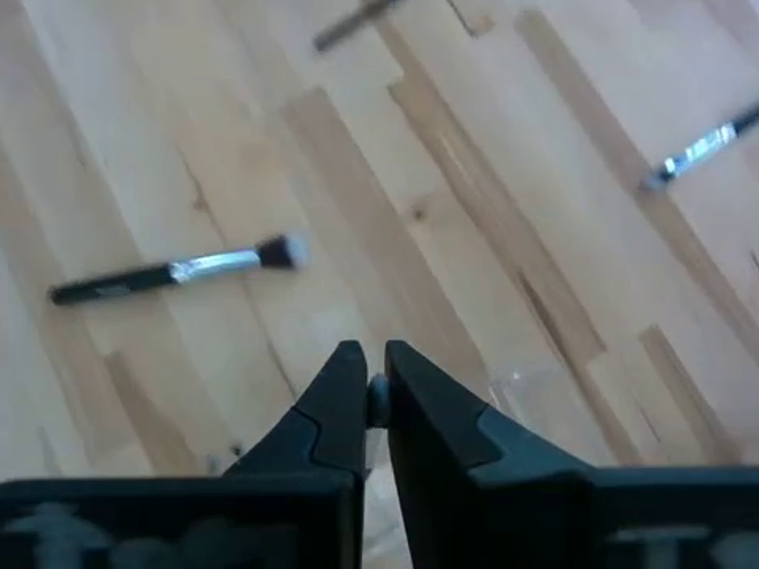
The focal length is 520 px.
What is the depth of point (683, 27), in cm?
28.9
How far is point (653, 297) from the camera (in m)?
0.268
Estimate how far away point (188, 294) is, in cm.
28.0
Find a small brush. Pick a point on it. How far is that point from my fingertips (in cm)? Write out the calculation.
Where the fingertips would meet: at (384, 369), depth ≈ 10.9 cm
Small brush: at (282, 252), depth ≈ 27.0 cm
Ahead = object depth - fingertip depth = 27.0 - 10.9 = 16.1 cm
Right of the fingertips ≈ -3.8 cm
Down from the fingertips ≈ -3.4 cm
Straight-line distance = √(ahead² + right² + down²) = √(16.1² + (-3.8)² + (-3.4)²) = 16.9 cm
